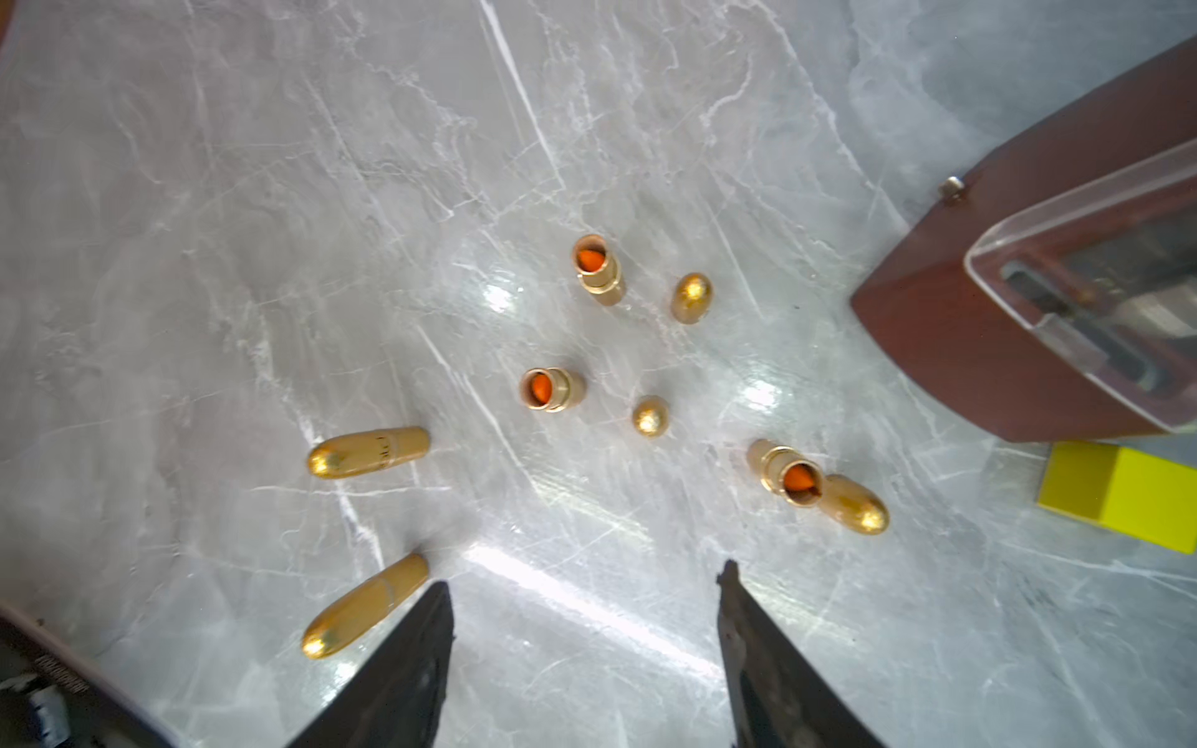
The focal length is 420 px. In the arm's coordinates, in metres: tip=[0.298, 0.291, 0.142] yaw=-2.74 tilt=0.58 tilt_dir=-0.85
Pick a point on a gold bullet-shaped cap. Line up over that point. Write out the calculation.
Gold bullet-shaped cap: at (351, 616)
Going straight down, the gripper lands at: (638, 490)
Gap right in the picture ≈ -0.122 m
Gap up in the picture ≈ -0.046 m
Picture right, in the arm's axes = (cos(yaw), sin(yaw)) = (cos(-2.74), sin(-2.74)) = (-0.920, -0.391)
Picture up, in the arm's axes = (-sin(yaw), cos(yaw)) = (0.391, -0.920)
Move = gap right × picture right + gap up × picture up = -0.122 × (-0.920, -0.391) + (-0.046) × (0.391, -0.920) = (0.094, 0.090) m
New position = tip + move = (0.298, 0.291) + (0.094, 0.090) = (0.392, 0.381) m
Distance to move = √(0.094² + 0.090²) = 0.130 m
Lined up already (within 0.02 m)? 0.130 ≥ 0.02, so no
